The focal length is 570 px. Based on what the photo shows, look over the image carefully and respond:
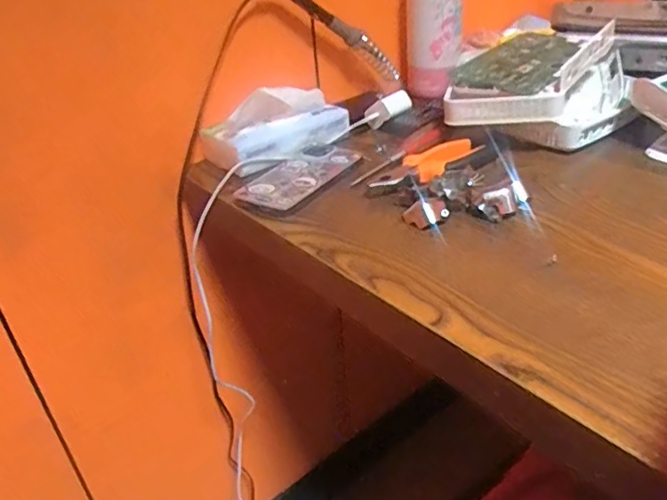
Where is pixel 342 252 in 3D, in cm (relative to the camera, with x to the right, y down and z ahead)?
(0.8, 0.2, 46.1)

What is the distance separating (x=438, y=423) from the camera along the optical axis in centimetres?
111.2

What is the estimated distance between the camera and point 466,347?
0.365 metres

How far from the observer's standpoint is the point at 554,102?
0.538 metres

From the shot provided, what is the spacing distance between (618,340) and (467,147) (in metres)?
0.265

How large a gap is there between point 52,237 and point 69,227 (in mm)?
20

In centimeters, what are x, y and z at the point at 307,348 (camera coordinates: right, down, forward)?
(-4.2, 15.6, 90.3)

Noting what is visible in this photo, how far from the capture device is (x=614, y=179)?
53.5 centimetres

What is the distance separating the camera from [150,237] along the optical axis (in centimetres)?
61.0

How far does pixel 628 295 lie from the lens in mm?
388

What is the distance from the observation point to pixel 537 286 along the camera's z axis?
1.319 feet

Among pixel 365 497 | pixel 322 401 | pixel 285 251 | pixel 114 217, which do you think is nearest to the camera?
pixel 114 217

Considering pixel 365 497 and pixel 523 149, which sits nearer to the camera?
pixel 523 149

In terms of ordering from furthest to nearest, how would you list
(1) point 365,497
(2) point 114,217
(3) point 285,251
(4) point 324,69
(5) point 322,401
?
(1) point 365,497 → (5) point 322,401 → (3) point 285,251 → (4) point 324,69 → (2) point 114,217

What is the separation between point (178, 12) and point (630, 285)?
0.461 metres

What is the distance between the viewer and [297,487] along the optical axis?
1022 millimetres

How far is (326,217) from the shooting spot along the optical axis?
0.523 metres

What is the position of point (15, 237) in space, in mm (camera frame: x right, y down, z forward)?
(-271, -10, 485)

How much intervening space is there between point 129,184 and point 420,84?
14.82 inches

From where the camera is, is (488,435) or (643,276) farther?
(488,435)

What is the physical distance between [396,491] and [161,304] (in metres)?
0.664

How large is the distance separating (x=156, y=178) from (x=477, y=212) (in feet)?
0.966

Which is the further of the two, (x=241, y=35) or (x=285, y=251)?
(x=285, y=251)
